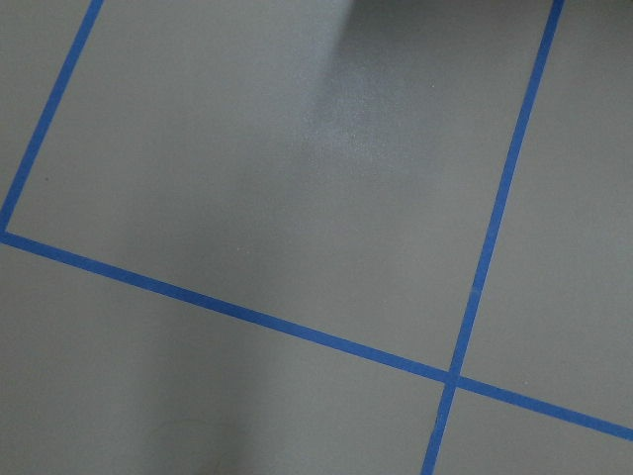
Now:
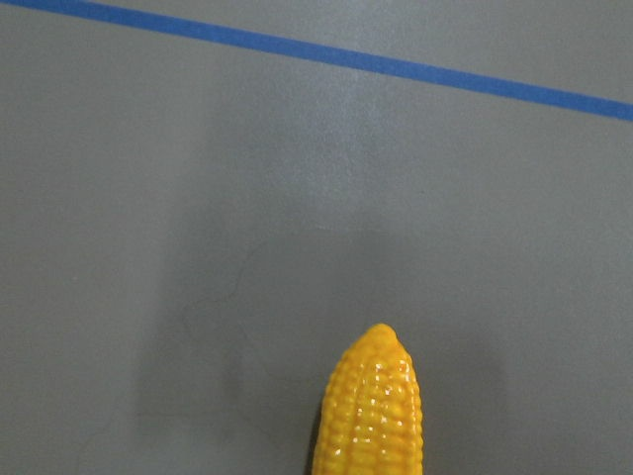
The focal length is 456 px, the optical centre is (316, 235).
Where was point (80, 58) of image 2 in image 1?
[68, 302]
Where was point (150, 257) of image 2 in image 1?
[98, 430]
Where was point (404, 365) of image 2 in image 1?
out of view
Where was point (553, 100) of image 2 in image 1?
[351, 352]
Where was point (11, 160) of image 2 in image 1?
[25, 364]
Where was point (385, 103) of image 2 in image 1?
[247, 346]
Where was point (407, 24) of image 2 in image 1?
[271, 293]
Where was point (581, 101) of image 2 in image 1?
[369, 354]
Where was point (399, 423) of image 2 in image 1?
out of view
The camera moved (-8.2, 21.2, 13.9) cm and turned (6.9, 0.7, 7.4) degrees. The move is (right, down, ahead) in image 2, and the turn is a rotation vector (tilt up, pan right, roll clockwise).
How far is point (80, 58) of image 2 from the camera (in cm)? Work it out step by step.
In image 1: (68, 302)
Lens distortion: small
With the camera's turn undone = (68, 302) rotated by (-6.9, -0.7, -7.4) degrees = (68, 393)
Parallax in y = 393 - 58 = 335 px
Pixels from centre = 393 - 235 = 158 px
Depth = (focal length × move down - pixels from centre × move ahead) / parallax = (456 × 21.2 - 158 × 13.9) / 335 = (9667.2 - 2196.2) / 335 = 7471 / 335 = 22.3 cm
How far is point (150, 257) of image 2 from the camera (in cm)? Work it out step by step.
In image 1: (98, 430)
Lens distortion: small
With the camera's turn undone = (98, 430) rotated by (-6.9, -0.7, -7.4) degrees = (109, 530)
Parallax in y = 530 - 257 = 273 px
Pixels from centre = 530 - 235 = 295 px
Depth = (focal length × move down - pixels from centre × move ahead) / parallax = (456 × 21.2 - 295 × 13.9) / 273 = (9667.2 - 4100.5) / 273 = 5566.7 / 273 = 20.4 cm
